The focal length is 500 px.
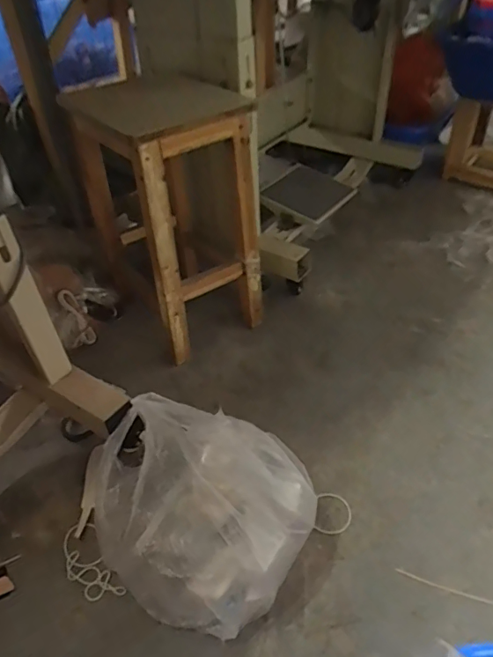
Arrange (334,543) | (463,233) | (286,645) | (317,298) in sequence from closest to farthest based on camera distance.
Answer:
(286,645) → (334,543) → (317,298) → (463,233)

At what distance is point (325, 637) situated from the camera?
0.663m

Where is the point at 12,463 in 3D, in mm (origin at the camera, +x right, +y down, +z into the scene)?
(-418, 242, 887)

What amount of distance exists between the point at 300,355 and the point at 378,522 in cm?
38.1

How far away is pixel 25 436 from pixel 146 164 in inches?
21.06

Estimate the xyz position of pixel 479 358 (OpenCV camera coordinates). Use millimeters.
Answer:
(485, 63, 1033)

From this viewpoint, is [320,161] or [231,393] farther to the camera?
[320,161]

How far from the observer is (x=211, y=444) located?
711 mm

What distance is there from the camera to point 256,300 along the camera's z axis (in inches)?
42.47

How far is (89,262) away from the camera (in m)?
1.134

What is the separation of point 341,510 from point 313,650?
0.679 feet

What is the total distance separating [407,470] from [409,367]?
243mm

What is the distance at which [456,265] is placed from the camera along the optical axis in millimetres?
1267

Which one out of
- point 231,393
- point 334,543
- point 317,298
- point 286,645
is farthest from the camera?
point 317,298

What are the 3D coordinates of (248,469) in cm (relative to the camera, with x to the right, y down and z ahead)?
(0.3, 20.1, 70.4)

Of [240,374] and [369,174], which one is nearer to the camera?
[240,374]

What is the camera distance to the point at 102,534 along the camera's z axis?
73.5 cm

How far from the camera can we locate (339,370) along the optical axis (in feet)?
3.350

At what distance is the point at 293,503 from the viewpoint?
0.681 metres

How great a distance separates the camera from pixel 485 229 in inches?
53.88

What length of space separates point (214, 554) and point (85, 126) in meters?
0.728

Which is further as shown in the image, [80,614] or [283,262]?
[283,262]

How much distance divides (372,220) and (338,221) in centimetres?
9.9
